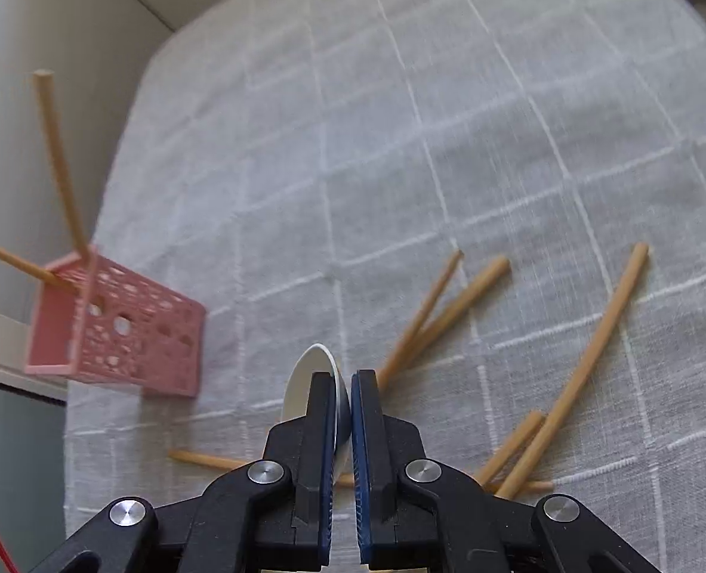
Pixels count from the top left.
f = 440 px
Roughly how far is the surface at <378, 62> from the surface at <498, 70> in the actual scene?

9.9 centimetres

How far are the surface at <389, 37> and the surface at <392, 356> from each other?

25.0 centimetres

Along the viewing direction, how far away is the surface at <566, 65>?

22.9 centimetres

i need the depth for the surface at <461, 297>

21.6 centimetres

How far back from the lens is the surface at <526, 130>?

22.9 centimetres

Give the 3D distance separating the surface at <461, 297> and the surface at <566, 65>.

16.3 centimetres

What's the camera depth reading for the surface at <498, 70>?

25.3 centimetres

